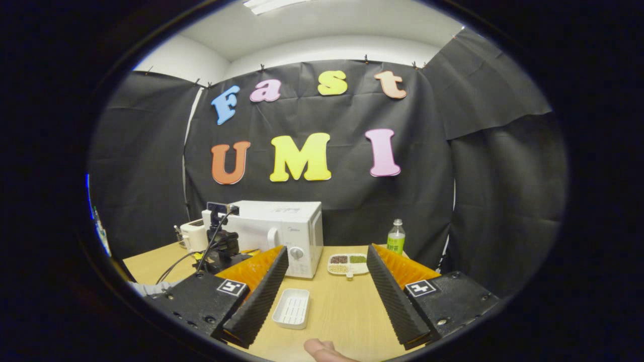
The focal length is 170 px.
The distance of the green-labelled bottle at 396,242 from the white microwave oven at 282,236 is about 35 centimeters.
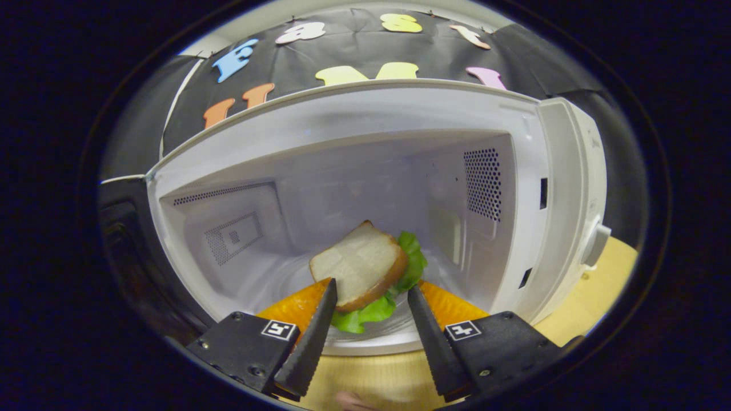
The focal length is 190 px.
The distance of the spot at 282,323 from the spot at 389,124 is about 12 centimeters.
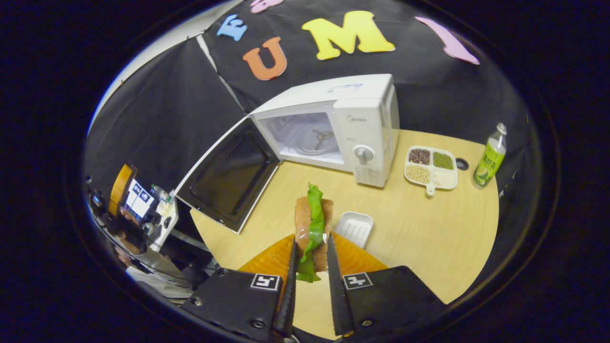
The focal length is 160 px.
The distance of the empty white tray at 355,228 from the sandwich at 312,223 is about 19 centimeters.
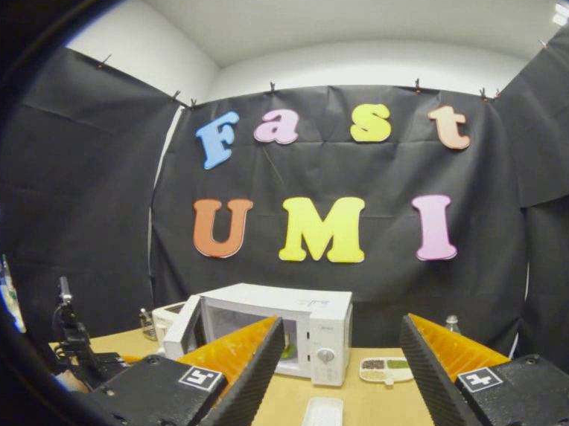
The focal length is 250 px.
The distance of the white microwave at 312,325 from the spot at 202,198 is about 89 centimeters.
